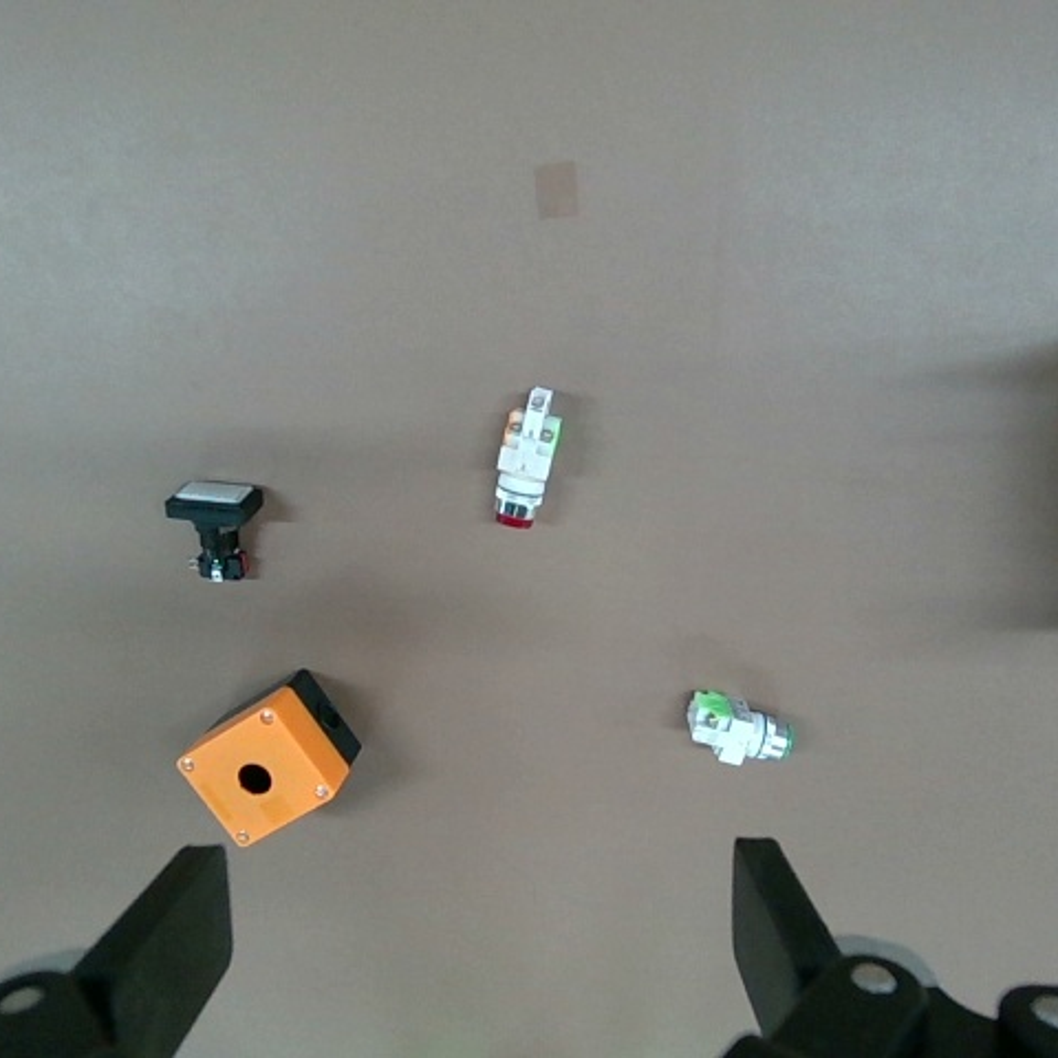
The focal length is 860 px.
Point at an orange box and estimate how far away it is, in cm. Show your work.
Location: (276, 759)
Endpoints: (236, 709), (307, 810)
Size in the image = sqrt((307 - 236)**2 + (810 - 709)**2) = 123 px
Real size ~ 7.7 cm
Depth = focal length * real size / size in the image = 860 * 7.7 / 123 = 53.8 cm
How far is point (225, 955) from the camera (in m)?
0.15
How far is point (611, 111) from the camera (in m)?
0.47
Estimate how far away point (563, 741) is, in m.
0.57
